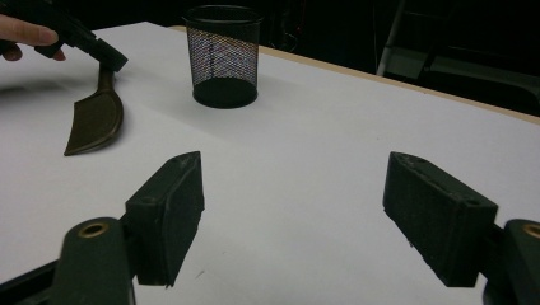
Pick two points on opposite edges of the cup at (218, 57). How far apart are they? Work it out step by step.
Physical size ≈ 7.6 cm
Opposite edges: (190, 57), (257, 57)
Apparent size = 257 - 190 = 67 px
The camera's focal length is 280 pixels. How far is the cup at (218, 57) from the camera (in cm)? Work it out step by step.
Distance = focal length * physical size / apparent size = 280 * 7.6 / 67 = 31.8 cm
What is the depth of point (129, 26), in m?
0.581
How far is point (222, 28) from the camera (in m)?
0.275
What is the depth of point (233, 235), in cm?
19.0
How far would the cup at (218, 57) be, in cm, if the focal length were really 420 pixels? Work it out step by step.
Distance = focal length * physical size / apparent size = 420 * 7.6 / 67 = 47.6 cm
